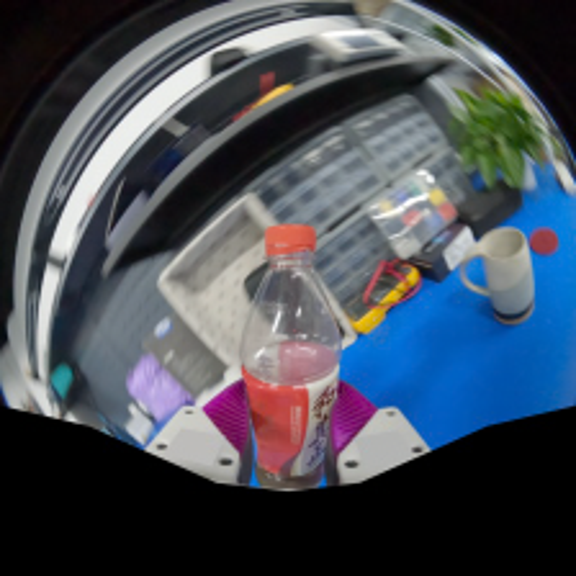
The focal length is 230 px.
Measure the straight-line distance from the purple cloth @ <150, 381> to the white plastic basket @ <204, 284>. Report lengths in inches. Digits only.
12.7

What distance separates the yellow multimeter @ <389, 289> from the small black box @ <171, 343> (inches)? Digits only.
19.4

